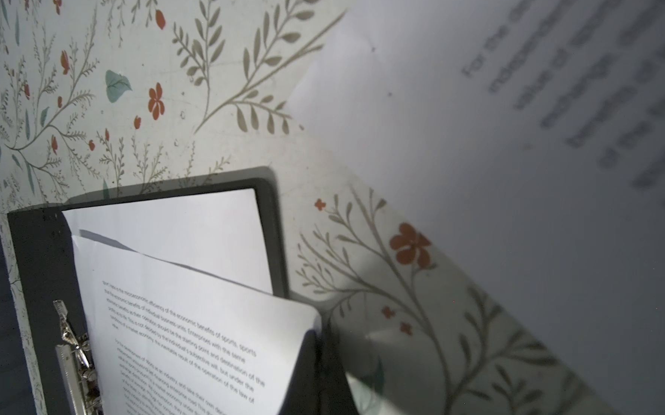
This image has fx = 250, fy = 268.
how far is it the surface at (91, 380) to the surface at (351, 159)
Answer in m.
about 0.28 m
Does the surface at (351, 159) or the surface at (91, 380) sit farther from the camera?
the surface at (91, 380)
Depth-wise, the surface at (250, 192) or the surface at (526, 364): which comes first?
the surface at (526, 364)
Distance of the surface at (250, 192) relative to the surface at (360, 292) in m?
about 0.05 m
